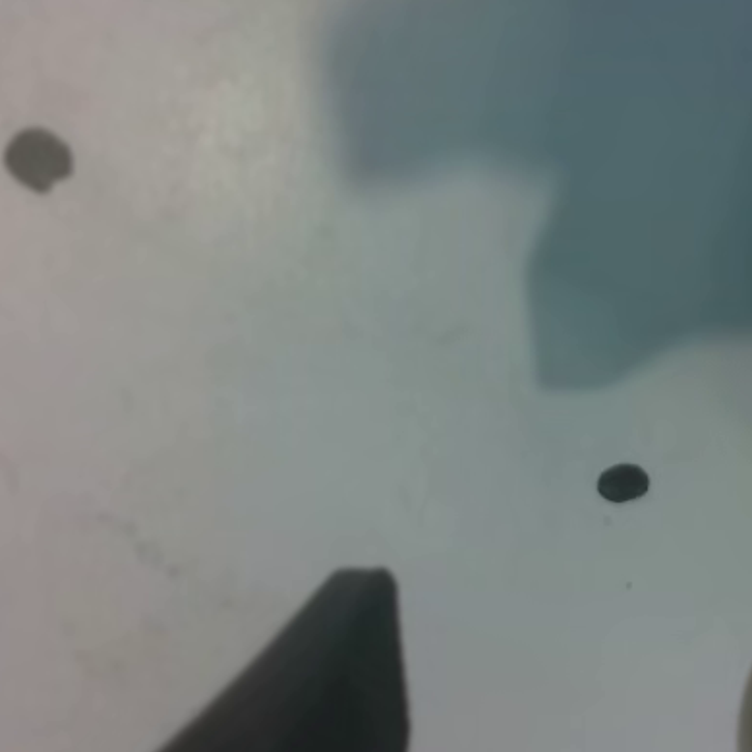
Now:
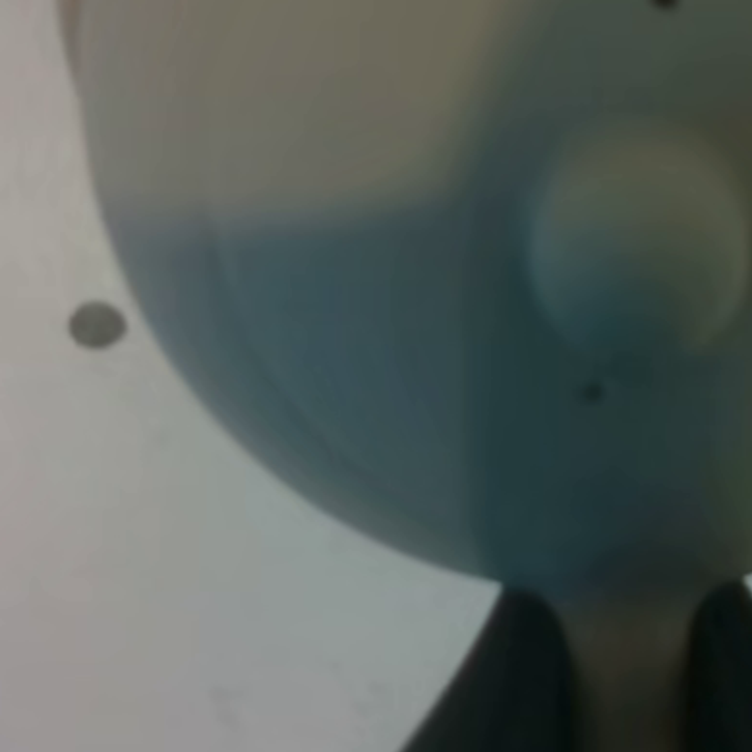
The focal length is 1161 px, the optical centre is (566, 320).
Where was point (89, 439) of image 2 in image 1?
[557, 552]
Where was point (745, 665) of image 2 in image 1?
on the gripper
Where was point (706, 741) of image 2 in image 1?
on the gripper
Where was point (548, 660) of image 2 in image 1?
on the gripper
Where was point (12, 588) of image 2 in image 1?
[424, 659]
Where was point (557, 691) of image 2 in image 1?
on the gripper
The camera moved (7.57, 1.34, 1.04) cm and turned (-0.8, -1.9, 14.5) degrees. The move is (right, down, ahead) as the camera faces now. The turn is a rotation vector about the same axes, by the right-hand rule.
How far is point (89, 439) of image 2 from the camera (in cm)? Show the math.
In image 1: (557, 552)
Lens distortion: small
With the camera's turn undone = (557, 552) rotated by (0.8, 1.9, -14.5) degrees = (651, 526)
Disparity in x = 651 - 89 = 562 px
Pixels from centre = 651 - 566 = 85 px
Depth = (focal length × move right - pixels from centre × move ahead) / disparity = (1161 × 7.57 - 85 × 1.04) / 562 = (8788.77 - 88.4) / 562 = 8700.37 / 562 = 15.5 cm
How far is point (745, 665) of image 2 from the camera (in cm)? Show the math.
In image 1: it moves with the camera, so can't triangulate
Depth ≈ 9.2 cm
